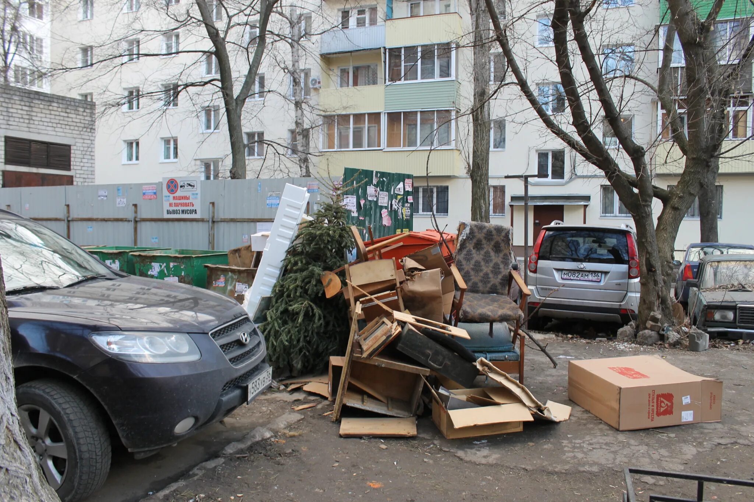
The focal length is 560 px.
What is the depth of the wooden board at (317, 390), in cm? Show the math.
Edges: (302, 387), (329, 395)
Real size ≈ 27.0 cm
Size in the image = √((329 − 302)² + (395 − 387)²) = 28 px
Distance from the camera = focal length × real size / size in the image = 560 × 27.0 / 28 = 540.0 cm
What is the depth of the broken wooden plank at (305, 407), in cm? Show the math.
Edges: (292, 409), (317, 404)
Real size ≈ 22.1 cm
Size in the image = √((317 − 292)² + (409 − 404)²) = 25 px
Distance from the camera = focal length × real size / size in the image = 560 × 22.1 / 25 = 495.0 cm
